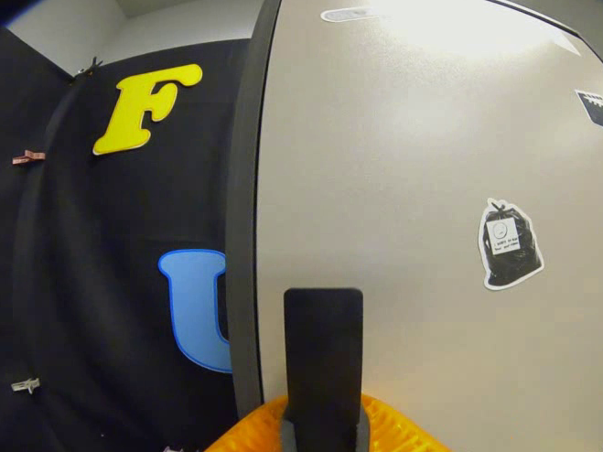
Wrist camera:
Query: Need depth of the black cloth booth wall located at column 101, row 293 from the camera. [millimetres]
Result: The black cloth booth wall located at column 101, row 293 sits about 595mm away.
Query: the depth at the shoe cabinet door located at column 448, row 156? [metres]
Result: Approximately 0.15m.
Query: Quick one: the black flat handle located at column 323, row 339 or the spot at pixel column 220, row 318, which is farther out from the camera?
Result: I think the spot at pixel column 220, row 318.
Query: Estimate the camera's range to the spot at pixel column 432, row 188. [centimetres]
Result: Roughly 15cm from the viewpoint.
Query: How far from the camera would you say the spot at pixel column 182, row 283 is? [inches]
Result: The camera is 22in from the spot at pixel column 182, row 283.
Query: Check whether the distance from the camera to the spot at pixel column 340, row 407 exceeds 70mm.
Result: Yes.
